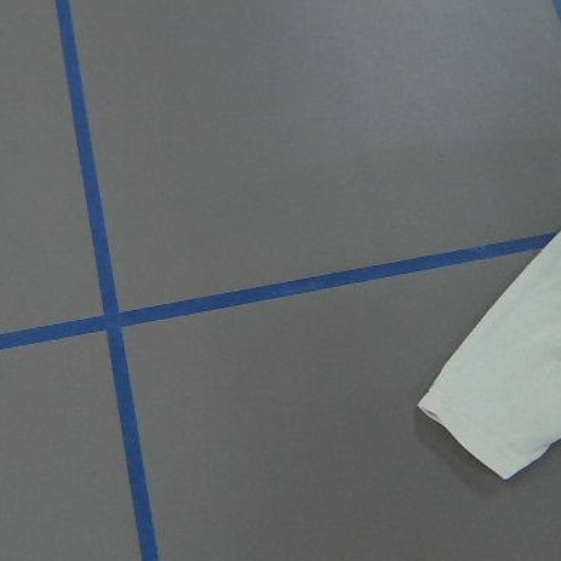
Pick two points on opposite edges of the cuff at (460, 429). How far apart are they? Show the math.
Real size ≈ 8.0 cm
Edge pixels: (418, 404), (523, 467)
Apparent size = √((523 - 418)² + (467 - 404)²) = 122 px
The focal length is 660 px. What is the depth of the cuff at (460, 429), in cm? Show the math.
Depth = focal length · real size / apparent size = 660 · 8.0 / 122 = 43.3 cm
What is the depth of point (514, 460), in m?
0.436
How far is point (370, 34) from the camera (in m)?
0.521
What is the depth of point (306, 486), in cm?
42.3
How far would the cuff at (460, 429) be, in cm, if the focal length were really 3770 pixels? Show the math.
Depth = focal length · real size / apparent size = 3770 · 8.0 / 122 = 247.2 cm
